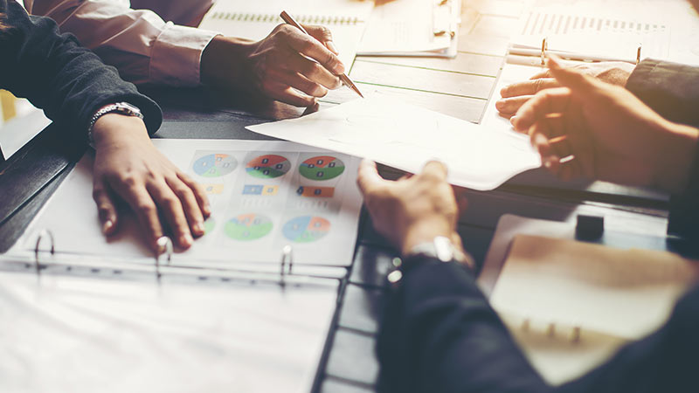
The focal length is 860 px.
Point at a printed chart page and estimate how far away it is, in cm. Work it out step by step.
Position in the image: (238, 202)
Opposite edges: (31, 223), (359, 199)
Size in the image = sqrt((359 - 31)**2 + (223 - 199)**2) = 329 px
Real size ~ 29.6 cm
Depth = focal length * real size / size in the image = 860 * 29.6 / 329 = 77.4 cm
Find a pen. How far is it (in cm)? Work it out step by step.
Position in the image: (301, 28)
Opposite edges: (281, 11), (363, 97)
Size in the image = sqrt((363 - 281)**2 + (97 - 11)**2) = 119 px
Real size ~ 12.8 cm
Depth = focal length * real size / size in the image = 860 * 12.8 / 119 = 92.5 cm
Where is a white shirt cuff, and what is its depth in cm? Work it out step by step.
Position in the image: (178, 55)
Opposite edges: (159, 84), (197, 28)
Size in the image = sqrt((197 - 159)**2 + (84 - 28)**2) = 68 px
Real size ~ 7.7 cm
Depth = focal length * real size / size in the image = 860 * 7.7 / 68 = 97.4 cm
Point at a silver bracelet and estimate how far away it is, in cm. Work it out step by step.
Position in the image: (109, 110)
Opposite edges: (87, 128), (134, 106)
Size in the image = sqrt((134 - 87)**2 + (128 - 106)**2) = 52 px
Real size ~ 5.2 cm
Depth = focal length * real size / size in the image = 860 * 5.2 / 52 = 86.0 cm
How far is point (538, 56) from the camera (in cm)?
102.0
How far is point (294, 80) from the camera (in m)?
0.93
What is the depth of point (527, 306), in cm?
65.4
